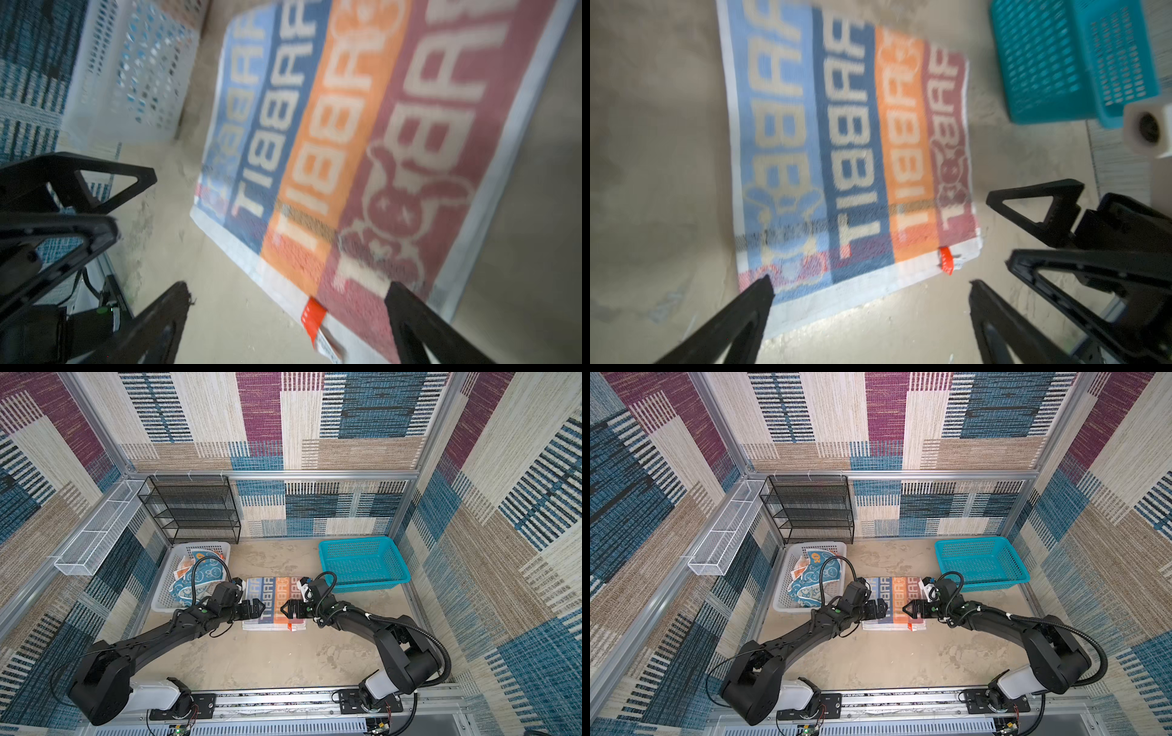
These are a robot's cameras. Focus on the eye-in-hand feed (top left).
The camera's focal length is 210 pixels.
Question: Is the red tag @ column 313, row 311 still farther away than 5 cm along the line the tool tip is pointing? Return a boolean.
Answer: False

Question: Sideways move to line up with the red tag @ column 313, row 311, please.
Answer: Right 2.1 cm

